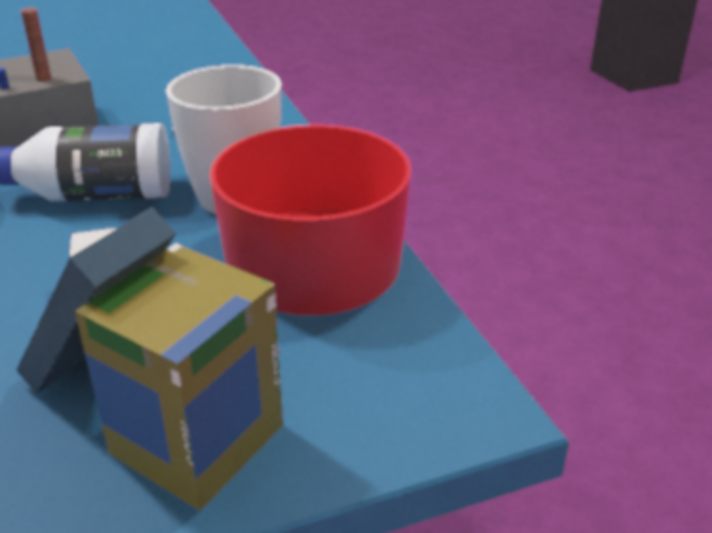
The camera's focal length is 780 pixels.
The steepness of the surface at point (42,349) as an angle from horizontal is 90°.
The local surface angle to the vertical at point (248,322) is 0°.
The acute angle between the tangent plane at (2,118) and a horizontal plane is 90°.
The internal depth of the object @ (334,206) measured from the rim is 7 cm.
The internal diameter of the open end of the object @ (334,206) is 12 cm.
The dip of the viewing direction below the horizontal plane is 35°.
